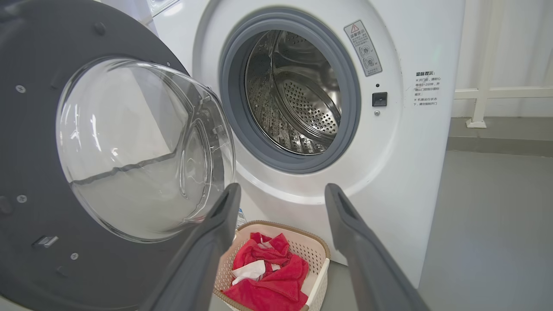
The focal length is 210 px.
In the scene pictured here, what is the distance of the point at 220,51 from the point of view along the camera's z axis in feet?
1.479

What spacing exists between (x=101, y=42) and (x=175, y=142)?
0.494 ft

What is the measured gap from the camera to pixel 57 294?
0.187 meters

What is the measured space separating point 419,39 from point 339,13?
0.114 meters

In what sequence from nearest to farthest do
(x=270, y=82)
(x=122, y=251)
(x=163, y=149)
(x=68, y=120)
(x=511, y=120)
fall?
(x=68, y=120) → (x=122, y=251) → (x=163, y=149) → (x=270, y=82) → (x=511, y=120)

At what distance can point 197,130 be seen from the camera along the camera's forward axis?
35.9 centimetres

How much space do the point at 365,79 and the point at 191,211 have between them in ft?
1.131

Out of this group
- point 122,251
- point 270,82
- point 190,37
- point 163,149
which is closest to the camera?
point 122,251

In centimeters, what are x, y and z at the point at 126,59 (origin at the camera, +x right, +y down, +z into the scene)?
(-19.0, -12.1, 26.9)

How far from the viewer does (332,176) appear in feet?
1.477

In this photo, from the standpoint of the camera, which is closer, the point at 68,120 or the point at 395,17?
the point at 68,120

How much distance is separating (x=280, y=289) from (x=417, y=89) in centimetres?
47.1

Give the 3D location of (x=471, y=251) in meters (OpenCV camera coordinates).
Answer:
(0.499, 0.247, 0.514)

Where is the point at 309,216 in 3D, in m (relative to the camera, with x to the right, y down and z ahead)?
(0.086, 0.152, 0.517)

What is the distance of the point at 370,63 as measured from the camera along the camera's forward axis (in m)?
0.312

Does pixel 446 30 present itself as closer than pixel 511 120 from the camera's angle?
Yes

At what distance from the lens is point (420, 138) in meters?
0.307

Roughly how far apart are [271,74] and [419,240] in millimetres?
590

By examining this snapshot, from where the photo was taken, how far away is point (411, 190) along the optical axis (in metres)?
0.349

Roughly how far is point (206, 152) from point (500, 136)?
108.3 cm

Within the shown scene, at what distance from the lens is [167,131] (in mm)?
314

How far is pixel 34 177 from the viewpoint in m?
0.180
